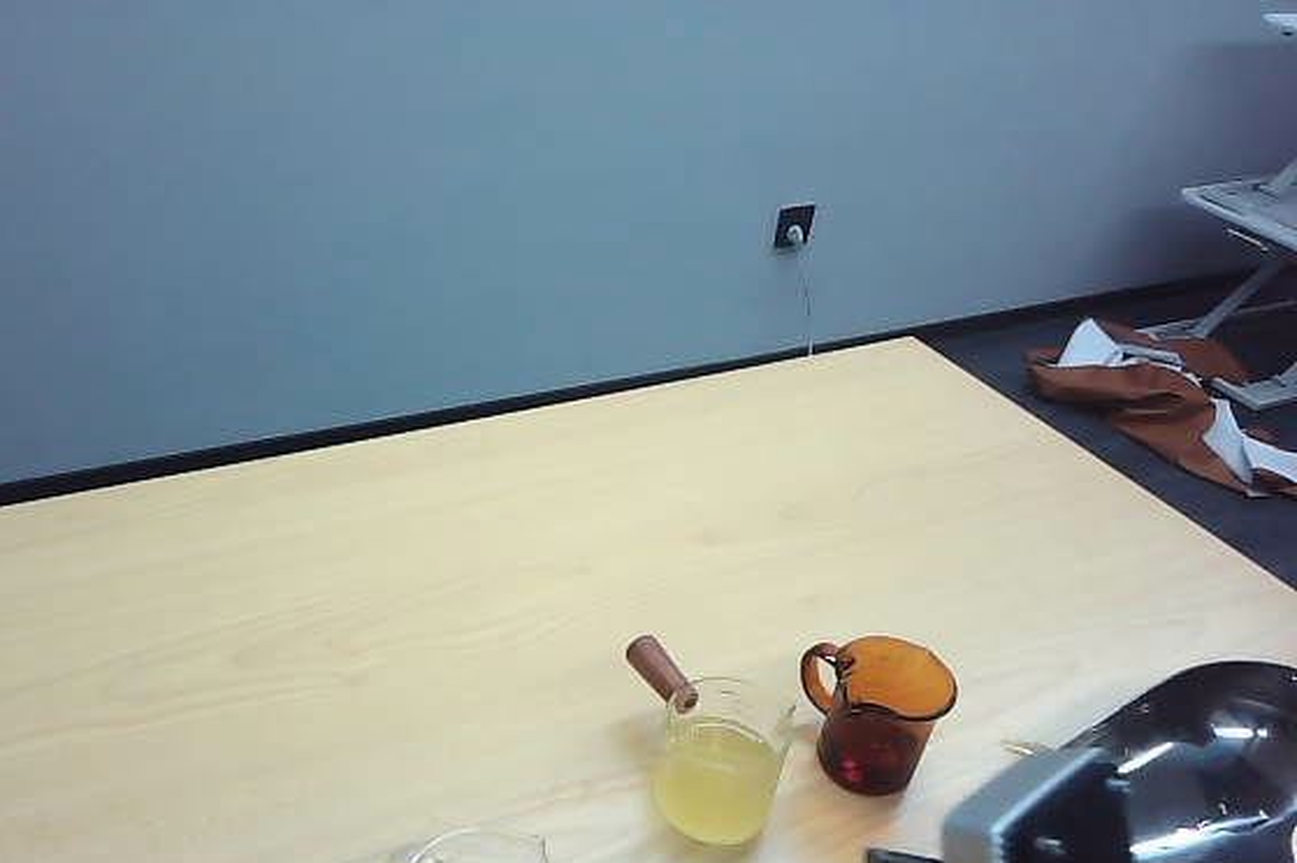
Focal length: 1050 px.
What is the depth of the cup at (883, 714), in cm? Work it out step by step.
Physical size: about 7.9 cm
Opposite edges: (872, 635), (894, 792)
Size in the image = sqrt((894 - 872)^2 + (792 - 635)^2) = 159 px
Depth = focal length * physical size / size in the image = 1050 * 7.9 / 159 = 52.2 cm
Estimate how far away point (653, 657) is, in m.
0.540
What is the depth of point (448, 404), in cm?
218.8
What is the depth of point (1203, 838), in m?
0.519
